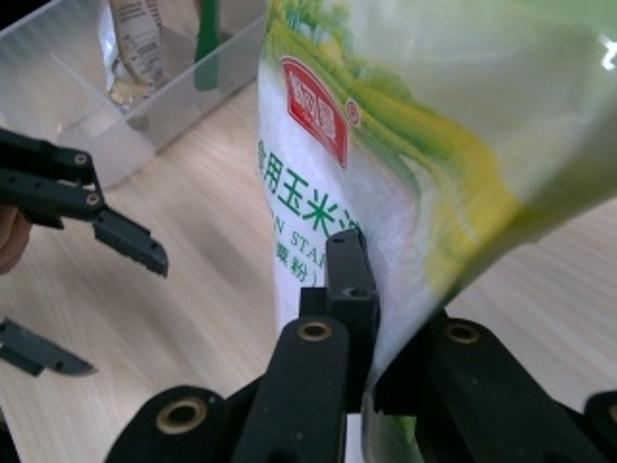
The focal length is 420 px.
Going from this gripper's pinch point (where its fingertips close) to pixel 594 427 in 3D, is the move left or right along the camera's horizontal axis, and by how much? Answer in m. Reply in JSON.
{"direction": "right", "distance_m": 0.024}

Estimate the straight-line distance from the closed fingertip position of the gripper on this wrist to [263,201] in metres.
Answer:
0.21

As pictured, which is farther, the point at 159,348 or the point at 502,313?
the point at 159,348

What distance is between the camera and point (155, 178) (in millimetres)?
361

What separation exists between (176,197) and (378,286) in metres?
0.29

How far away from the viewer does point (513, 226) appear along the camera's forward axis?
0.202ft

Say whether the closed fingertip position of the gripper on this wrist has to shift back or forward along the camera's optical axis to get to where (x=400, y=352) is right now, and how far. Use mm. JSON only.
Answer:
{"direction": "back", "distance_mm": 36}

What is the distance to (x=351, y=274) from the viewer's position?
3.33 inches

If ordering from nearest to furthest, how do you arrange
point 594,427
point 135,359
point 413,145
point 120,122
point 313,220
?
point 594,427, point 413,145, point 313,220, point 135,359, point 120,122

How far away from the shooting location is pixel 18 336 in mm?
173

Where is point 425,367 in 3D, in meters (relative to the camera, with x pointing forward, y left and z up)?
(0.068, -0.019, -0.022)

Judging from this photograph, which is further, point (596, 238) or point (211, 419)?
point (596, 238)

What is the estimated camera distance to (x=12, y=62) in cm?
37.5

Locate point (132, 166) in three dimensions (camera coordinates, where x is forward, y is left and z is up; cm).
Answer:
(36.1, 15.0, 5.5)

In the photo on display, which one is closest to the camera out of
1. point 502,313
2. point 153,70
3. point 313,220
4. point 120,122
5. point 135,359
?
point 313,220

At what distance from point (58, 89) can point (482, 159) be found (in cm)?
45.4

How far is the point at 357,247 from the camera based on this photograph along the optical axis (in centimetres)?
9.5

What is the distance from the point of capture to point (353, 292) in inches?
3.13

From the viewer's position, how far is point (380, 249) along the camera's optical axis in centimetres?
8.9

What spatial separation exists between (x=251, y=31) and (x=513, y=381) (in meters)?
0.37

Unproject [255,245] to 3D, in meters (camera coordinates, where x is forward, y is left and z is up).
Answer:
(0.297, 0.037, -0.010)

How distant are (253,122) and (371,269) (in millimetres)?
306

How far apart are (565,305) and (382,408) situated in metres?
0.19

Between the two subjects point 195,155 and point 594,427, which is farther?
point 195,155

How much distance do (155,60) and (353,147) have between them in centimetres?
33.2

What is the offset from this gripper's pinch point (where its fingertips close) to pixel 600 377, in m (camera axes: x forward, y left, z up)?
(0.089, -0.132, -0.066)

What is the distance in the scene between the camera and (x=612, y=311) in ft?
0.71
